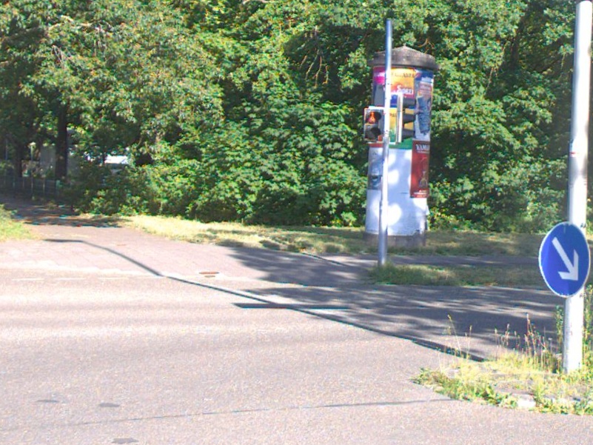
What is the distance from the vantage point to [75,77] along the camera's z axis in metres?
26.9

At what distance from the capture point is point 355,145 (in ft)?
109

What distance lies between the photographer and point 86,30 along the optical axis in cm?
2998

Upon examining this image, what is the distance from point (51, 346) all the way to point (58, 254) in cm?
1200

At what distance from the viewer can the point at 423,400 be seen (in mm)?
8633

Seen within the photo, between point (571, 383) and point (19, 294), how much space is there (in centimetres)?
872

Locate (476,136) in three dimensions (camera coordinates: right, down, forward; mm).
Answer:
(4906, -2230, 32283)

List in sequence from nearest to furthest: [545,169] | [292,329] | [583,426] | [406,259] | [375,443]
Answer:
[375,443]
[583,426]
[292,329]
[406,259]
[545,169]

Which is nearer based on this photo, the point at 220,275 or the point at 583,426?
the point at 583,426

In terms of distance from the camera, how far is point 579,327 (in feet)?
45.6

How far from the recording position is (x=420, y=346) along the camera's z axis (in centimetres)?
1165

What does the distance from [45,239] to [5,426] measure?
18.8m

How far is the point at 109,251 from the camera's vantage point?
23403 millimetres

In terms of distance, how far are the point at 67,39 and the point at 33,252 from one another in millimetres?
6356

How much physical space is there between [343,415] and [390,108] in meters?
13.7

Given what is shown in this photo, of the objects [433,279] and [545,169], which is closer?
[433,279]

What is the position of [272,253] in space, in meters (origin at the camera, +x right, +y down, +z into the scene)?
(-0.47, 0.59, 23.98)

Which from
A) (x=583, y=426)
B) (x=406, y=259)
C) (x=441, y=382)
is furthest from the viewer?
(x=406, y=259)

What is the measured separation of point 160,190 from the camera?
37121 mm

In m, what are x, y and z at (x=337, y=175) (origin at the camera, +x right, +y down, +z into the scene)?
(1.13, -1.24, 32.88)

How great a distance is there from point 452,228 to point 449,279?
12182 millimetres

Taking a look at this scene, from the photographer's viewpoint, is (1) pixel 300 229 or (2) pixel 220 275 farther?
(1) pixel 300 229

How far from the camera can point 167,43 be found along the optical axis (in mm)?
26990
